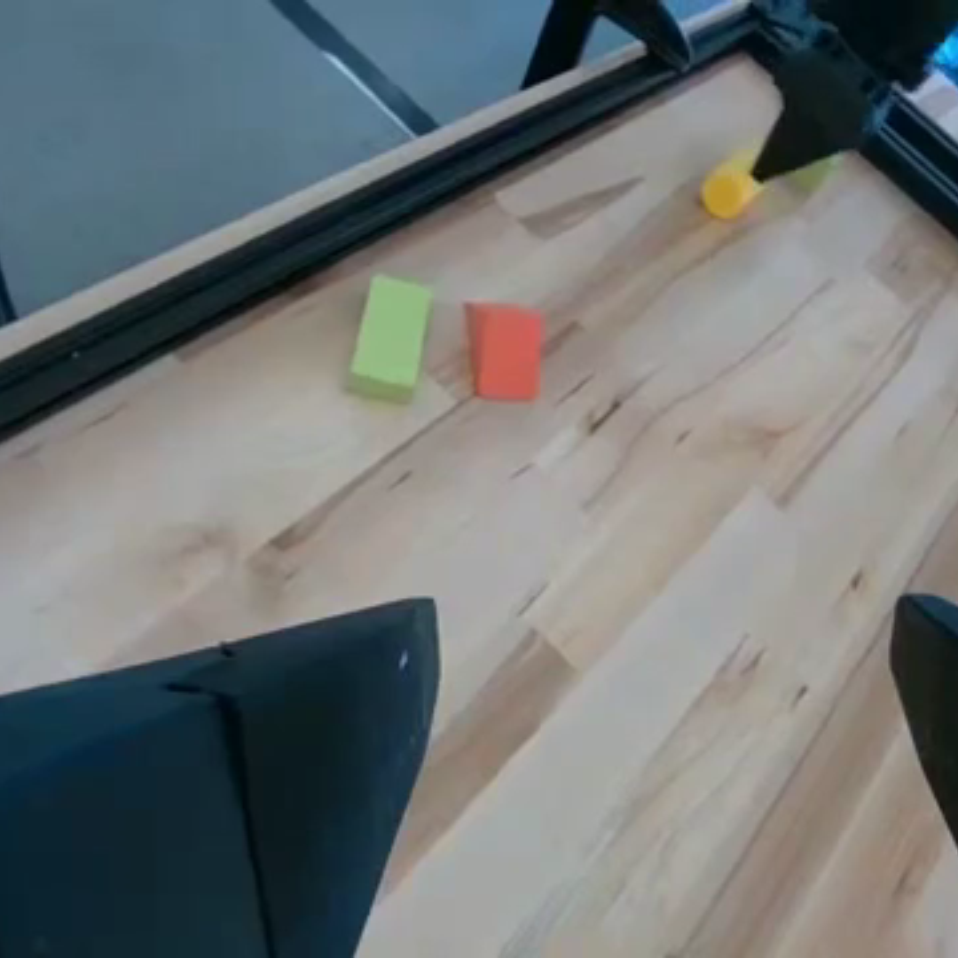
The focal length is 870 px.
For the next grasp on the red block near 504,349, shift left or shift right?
Left.

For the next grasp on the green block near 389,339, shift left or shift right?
Left.

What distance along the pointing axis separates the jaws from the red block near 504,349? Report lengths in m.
0.33 metres.

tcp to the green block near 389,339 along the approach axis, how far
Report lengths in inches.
12 inches.

